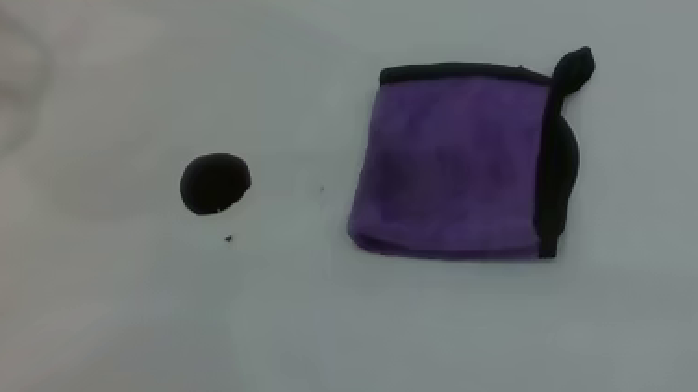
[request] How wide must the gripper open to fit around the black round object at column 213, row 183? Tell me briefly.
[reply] About 3.8 cm.
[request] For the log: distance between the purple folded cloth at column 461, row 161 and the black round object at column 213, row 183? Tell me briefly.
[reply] Approximately 13.6 cm.
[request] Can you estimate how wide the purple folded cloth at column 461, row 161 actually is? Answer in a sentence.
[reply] It's about 11.3 cm across.
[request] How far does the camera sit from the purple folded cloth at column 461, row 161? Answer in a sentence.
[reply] The camera is 59.7 cm from the purple folded cloth at column 461, row 161.
